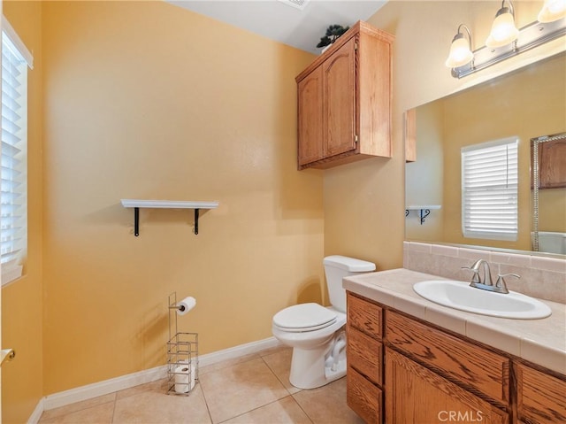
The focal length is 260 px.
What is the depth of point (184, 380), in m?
1.730
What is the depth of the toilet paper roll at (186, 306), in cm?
174.7
